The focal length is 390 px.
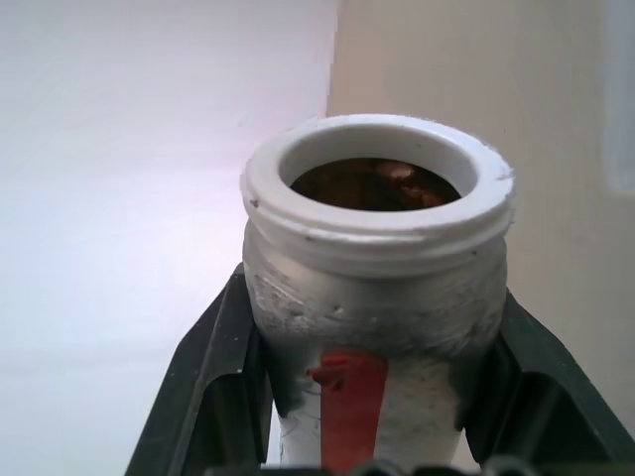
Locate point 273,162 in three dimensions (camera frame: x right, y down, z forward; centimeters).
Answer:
(-0.7, -1.2, 6.2)

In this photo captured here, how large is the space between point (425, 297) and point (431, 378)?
0.016m

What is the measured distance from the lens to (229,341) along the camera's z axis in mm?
64

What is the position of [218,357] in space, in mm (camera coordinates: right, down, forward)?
(-16, 19, 62)

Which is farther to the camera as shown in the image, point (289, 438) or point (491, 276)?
point (289, 438)

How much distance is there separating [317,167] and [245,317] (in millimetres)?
29

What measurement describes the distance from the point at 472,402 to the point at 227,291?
0.164 ft

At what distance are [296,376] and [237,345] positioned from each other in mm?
11

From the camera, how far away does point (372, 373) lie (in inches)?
2.38

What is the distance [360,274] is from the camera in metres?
0.054

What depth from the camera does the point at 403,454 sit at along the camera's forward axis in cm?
7.3

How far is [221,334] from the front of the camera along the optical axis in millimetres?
66

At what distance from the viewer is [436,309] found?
5.6cm

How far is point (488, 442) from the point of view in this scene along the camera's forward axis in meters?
0.069

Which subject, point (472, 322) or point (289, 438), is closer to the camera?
point (472, 322)

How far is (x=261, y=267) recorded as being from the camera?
6.0 cm

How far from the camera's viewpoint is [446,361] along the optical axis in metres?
0.060

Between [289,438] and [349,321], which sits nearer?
[349,321]

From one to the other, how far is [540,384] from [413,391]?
2.0 cm

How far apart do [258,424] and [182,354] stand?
0.059ft

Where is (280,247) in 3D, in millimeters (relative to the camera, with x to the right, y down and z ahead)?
(-6, 1, 57)
